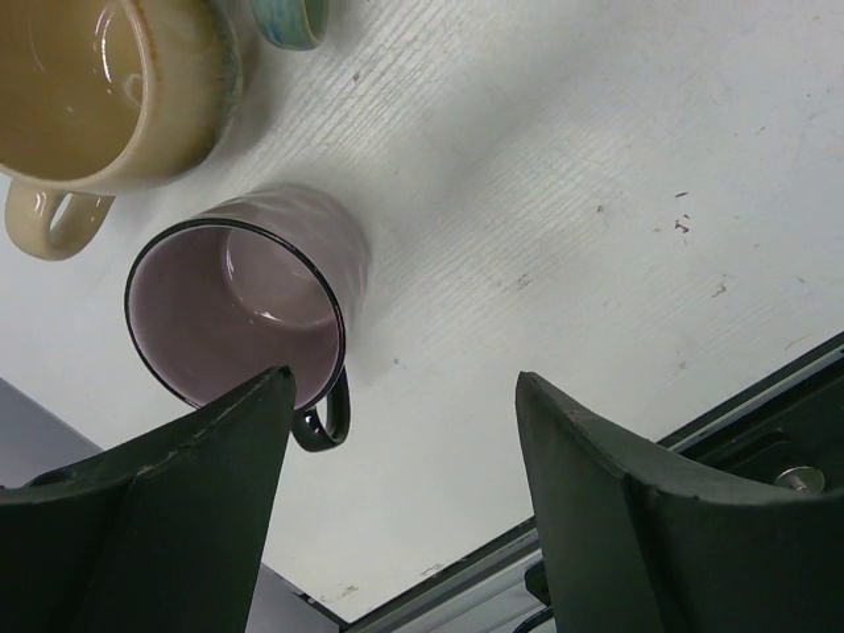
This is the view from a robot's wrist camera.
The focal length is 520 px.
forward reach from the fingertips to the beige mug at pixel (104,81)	14.1 cm
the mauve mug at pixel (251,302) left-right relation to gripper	left
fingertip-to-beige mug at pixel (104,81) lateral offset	left by 13.5 cm
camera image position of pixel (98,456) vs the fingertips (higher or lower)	lower
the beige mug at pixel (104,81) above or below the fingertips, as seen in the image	above
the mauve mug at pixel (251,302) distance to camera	28.2 cm
